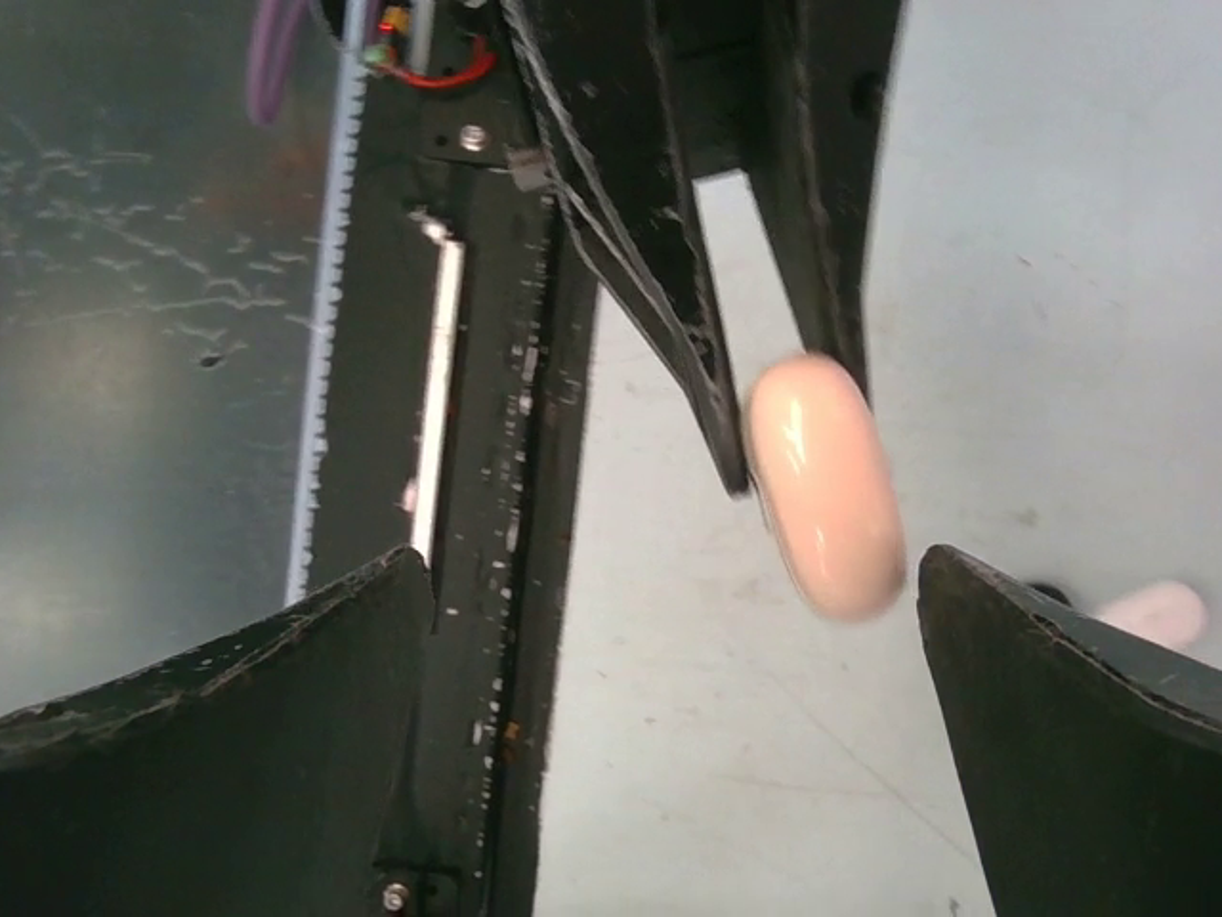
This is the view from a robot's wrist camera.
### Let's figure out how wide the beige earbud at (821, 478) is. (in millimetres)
25 mm wide.

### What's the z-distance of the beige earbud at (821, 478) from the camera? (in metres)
That's 0.153 m.

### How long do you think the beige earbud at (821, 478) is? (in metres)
around 0.052 m

